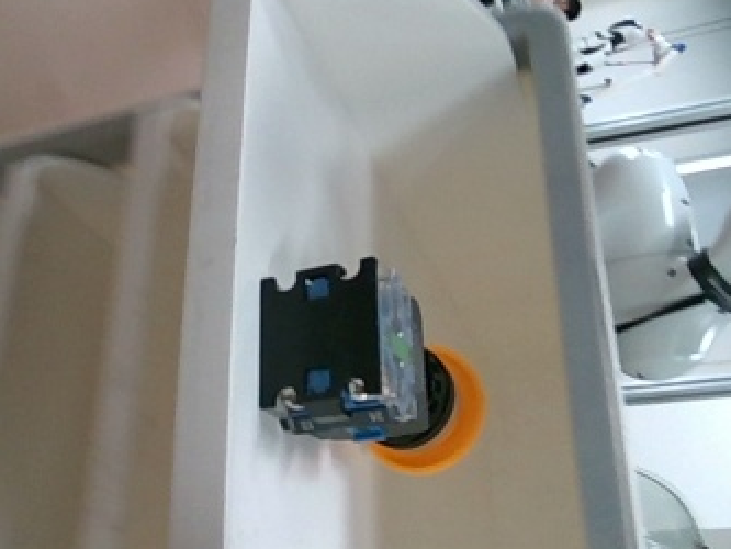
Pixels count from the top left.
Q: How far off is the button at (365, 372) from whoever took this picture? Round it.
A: 21 cm
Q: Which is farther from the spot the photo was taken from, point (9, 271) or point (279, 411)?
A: point (9, 271)
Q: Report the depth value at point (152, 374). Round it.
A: 25 cm
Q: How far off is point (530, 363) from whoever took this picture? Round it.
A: 28 cm
